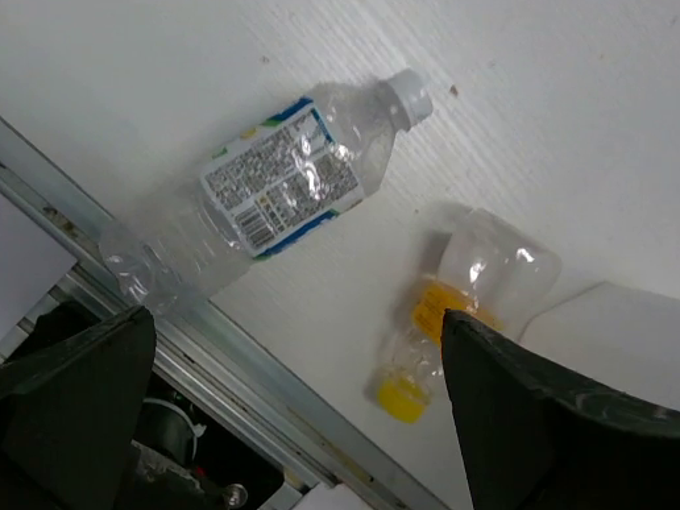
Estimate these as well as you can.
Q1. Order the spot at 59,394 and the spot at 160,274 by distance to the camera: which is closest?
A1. spot at 59,394

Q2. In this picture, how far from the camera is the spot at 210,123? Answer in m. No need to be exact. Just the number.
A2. 0.31

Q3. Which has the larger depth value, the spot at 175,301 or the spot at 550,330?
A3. spot at 550,330

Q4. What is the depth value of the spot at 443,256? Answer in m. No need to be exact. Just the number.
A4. 0.34

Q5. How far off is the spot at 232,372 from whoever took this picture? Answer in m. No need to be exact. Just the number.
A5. 0.35

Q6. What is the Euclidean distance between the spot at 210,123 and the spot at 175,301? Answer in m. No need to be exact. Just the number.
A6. 0.11

